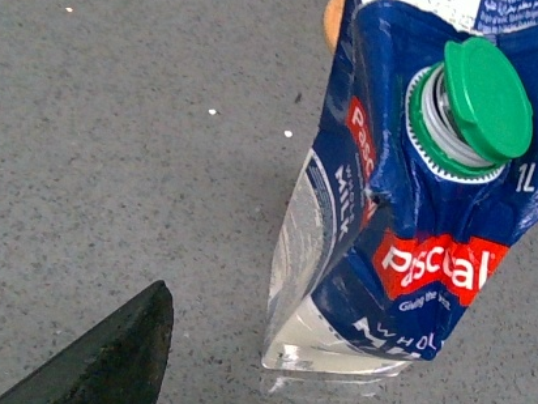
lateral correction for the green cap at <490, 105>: right
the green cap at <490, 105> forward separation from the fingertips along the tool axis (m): 0.036
